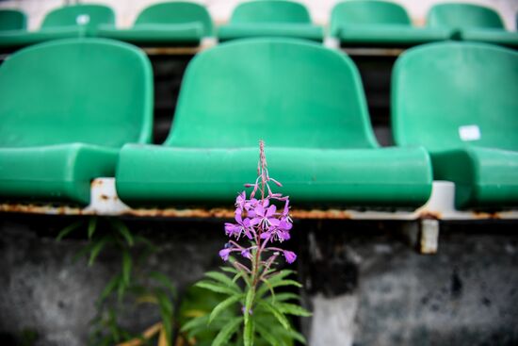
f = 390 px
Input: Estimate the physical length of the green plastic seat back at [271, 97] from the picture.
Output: 0.396 meters
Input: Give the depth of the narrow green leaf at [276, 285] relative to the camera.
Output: 0.438 meters
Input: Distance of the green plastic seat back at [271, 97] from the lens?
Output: 0.835 meters
